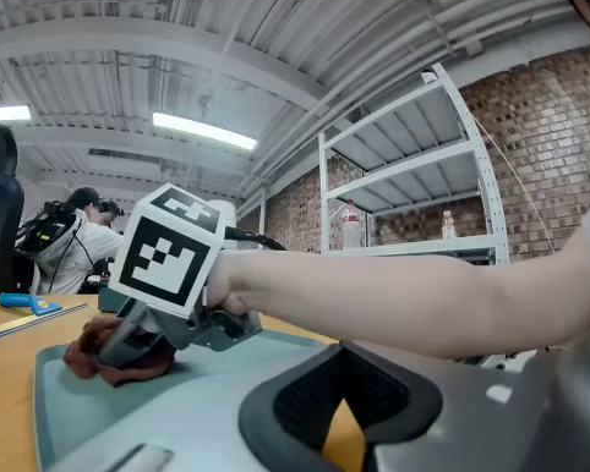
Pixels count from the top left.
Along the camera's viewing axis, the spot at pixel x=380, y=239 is 1.47 metres out.
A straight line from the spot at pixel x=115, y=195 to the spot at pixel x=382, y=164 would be 5.54 metres long.
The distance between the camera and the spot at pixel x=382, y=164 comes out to 1.45 metres.
